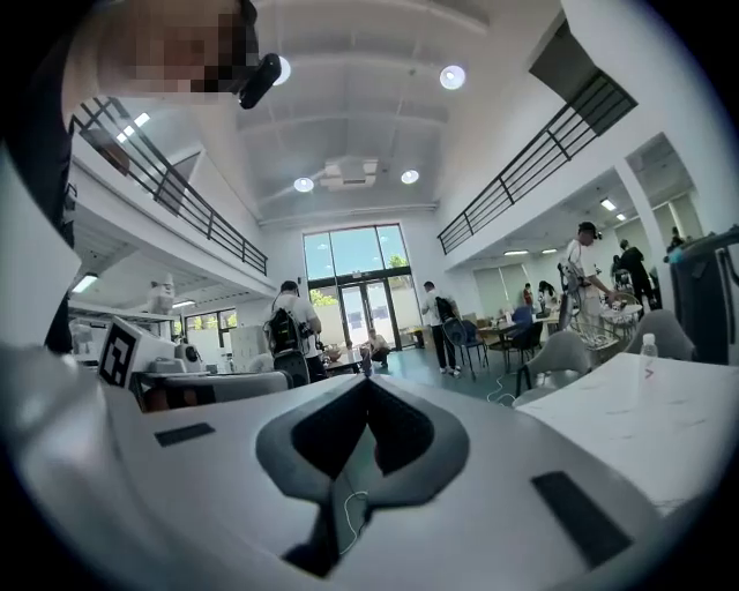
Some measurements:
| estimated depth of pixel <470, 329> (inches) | 109.0 |
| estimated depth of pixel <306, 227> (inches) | 216.2 |
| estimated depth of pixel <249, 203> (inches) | 166.2 |
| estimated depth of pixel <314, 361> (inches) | 62.5 |
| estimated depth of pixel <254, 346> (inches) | 165.3 |
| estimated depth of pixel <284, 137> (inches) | 115.8 |
